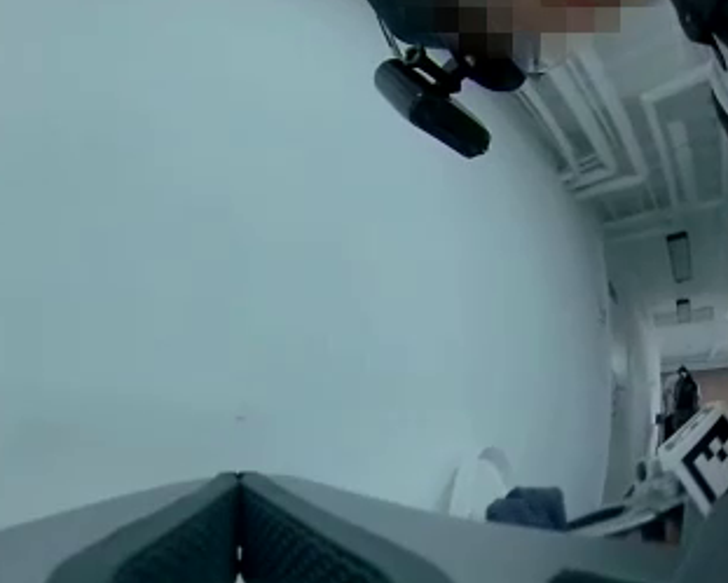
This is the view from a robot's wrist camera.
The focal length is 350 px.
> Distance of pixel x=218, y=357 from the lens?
525 millimeters
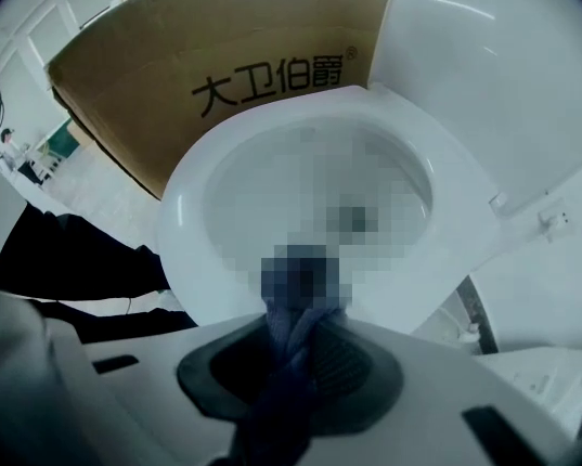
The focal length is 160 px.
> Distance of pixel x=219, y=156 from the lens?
220 millimeters
